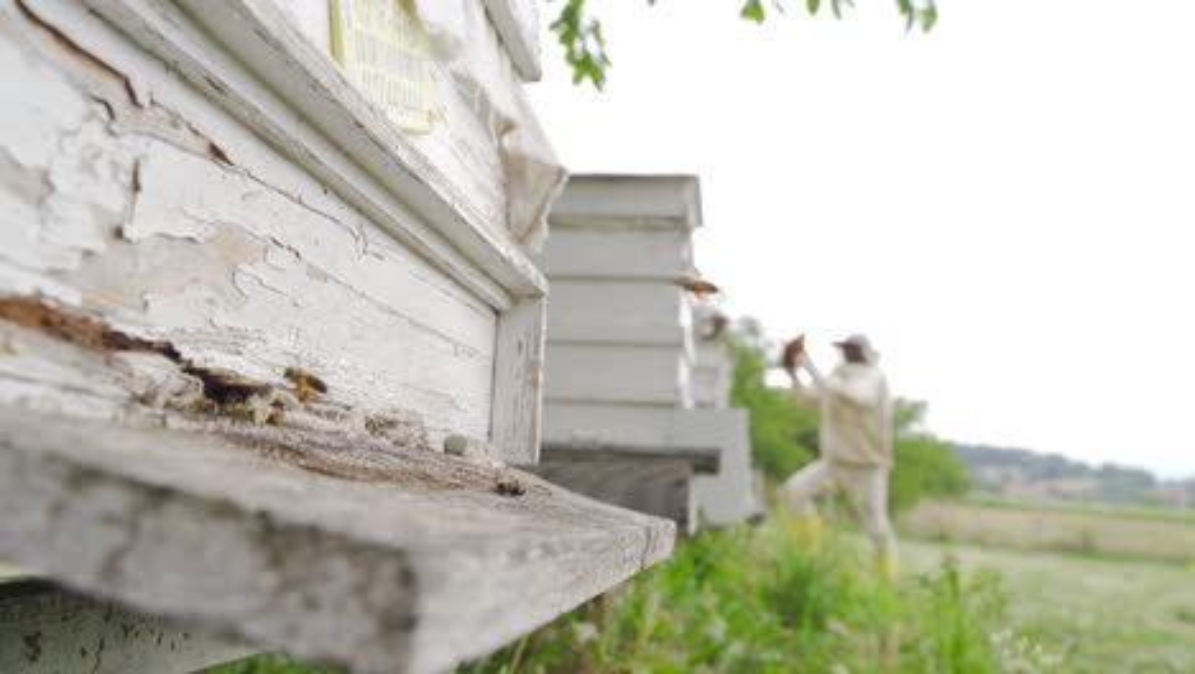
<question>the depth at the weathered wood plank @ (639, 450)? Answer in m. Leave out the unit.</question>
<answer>3.168</answer>
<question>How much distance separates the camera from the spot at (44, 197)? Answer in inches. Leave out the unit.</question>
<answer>52.4</answer>
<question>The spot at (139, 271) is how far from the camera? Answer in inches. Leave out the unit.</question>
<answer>55.4</answer>
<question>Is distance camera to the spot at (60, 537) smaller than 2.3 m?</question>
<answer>Yes.</answer>
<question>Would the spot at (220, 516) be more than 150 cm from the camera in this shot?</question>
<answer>No.</answer>
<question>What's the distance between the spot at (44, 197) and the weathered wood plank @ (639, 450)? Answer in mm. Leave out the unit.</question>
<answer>2096</answer>
